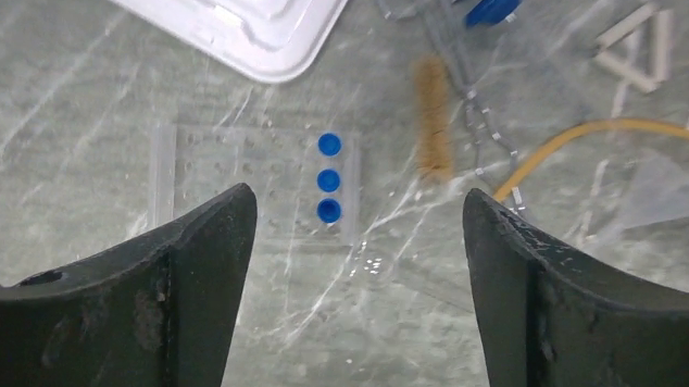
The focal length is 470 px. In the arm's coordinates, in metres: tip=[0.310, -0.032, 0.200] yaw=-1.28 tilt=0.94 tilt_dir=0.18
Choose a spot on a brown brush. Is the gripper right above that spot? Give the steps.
Brown brush: pixel (431, 87)
Spot straight below the gripper: (336, 179)
Gap right in the picture: about 0.070 m
Gap up in the picture: about 0.063 m
Picture right, in the arm's axes = (cos(yaw), sin(yaw)) = (cos(-1.28), sin(-1.28)) = (0.287, -0.958)
Picture up, in the arm's axes = (-sin(yaw), cos(yaw)) = (0.958, 0.287)
Move = gap right * picture right + gap up * picture up = 0.070 * (0.287, -0.958) + 0.063 * (0.958, 0.287) = (0.080, -0.049) m
New position = tip + move = (0.310, -0.032) + (0.080, -0.049) = (0.390, -0.081) m
Distance to move = sqrt(0.080^2 + (-0.049)^2) = 0.094 m
Lined up (within 0.02 m)? 0.094 >= 0.02, so no
